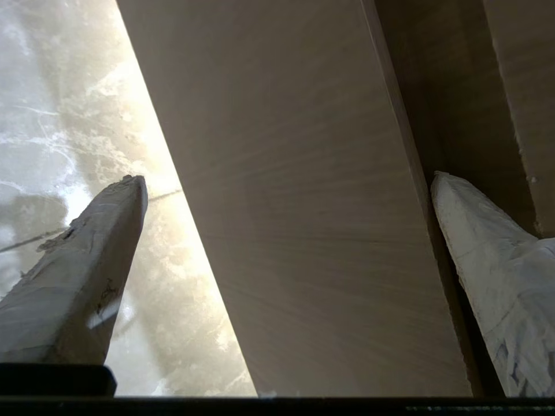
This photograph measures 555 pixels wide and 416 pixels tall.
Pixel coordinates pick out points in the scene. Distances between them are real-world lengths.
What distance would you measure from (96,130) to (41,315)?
1.565ft

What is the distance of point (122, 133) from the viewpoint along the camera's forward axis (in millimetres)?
505

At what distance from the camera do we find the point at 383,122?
12.4 cm

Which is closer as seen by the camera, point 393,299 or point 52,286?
point 52,286

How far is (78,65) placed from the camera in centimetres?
48.2

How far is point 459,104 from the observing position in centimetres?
11.2

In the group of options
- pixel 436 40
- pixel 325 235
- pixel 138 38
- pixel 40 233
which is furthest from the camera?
pixel 40 233

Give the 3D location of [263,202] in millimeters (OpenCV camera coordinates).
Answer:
(-8, -3, 209)

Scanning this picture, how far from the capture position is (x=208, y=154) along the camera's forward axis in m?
0.25

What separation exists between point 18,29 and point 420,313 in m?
0.55

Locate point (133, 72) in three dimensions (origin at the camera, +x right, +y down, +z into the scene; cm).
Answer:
(-20.1, -19.0, 51.6)

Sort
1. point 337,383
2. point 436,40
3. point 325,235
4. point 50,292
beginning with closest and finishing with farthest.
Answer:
point 50,292
point 436,40
point 325,235
point 337,383

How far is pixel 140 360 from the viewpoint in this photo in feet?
1.65

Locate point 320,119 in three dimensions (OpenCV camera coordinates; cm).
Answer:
(1.7, -3.4, 14.8)

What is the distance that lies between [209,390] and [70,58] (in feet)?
1.65

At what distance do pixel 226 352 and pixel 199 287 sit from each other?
0.11m

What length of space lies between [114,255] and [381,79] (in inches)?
3.74

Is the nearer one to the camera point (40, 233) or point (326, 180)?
point (326, 180)

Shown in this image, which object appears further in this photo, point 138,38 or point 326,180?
point 138,38

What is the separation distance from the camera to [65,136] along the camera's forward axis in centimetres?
47.2

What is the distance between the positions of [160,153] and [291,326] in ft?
1.23

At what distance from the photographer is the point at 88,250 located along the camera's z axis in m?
0.09

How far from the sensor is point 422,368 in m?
0.15
